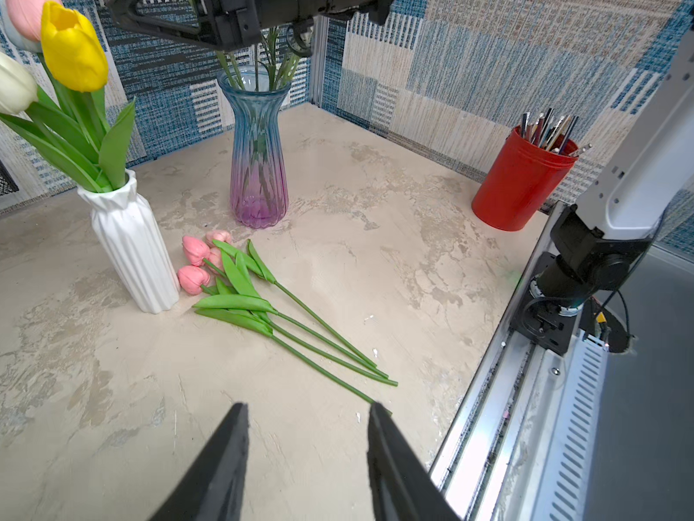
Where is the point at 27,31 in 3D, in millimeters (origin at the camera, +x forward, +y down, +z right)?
(176, -154, -229)

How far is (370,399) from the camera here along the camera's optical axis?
355mm

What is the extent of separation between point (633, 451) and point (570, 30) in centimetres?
63.0

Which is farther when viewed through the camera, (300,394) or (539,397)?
(539,397)

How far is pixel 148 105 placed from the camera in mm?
564

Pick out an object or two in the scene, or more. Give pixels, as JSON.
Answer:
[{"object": "glass vase", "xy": [258, 148]}]

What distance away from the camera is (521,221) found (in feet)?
2.006

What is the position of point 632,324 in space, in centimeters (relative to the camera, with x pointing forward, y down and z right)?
(51.4, 9.1, 43.4)

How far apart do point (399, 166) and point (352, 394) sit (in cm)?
53.2

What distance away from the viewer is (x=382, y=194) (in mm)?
640

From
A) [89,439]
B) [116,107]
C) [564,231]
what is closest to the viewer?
[89,439]

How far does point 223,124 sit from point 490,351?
76.7 centimetres

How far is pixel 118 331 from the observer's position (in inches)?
13.58

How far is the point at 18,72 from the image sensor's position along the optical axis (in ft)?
0.508

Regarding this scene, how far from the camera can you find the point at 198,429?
299 mm

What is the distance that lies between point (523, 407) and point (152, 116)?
2.665 feet

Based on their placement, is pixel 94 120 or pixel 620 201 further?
pixel 620 201

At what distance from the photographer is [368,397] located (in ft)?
1.170
